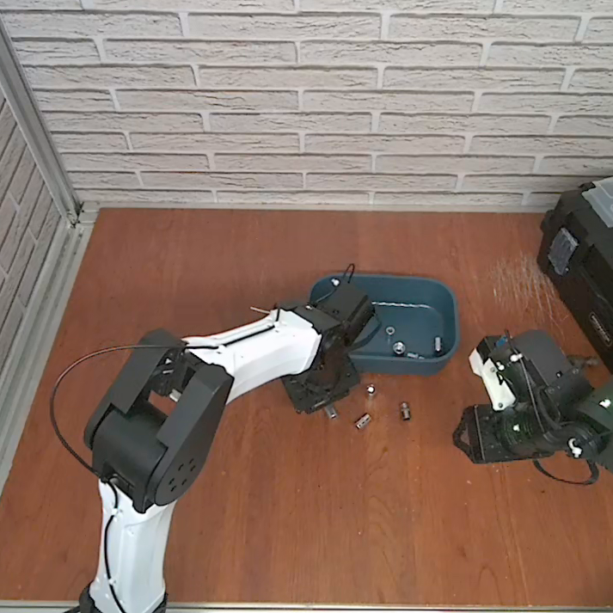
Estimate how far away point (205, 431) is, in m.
0.528
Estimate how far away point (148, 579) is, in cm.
62.8
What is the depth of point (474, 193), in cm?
124.2
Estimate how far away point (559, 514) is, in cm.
86.7
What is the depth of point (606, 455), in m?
0.565
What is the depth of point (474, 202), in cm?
126.2
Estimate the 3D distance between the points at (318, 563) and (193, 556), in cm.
16.8
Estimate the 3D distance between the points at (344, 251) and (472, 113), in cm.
33.7
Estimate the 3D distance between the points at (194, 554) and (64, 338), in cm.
43.3
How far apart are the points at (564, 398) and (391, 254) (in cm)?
59.0
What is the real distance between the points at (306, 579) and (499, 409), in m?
0.342
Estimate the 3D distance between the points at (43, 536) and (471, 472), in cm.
60.0
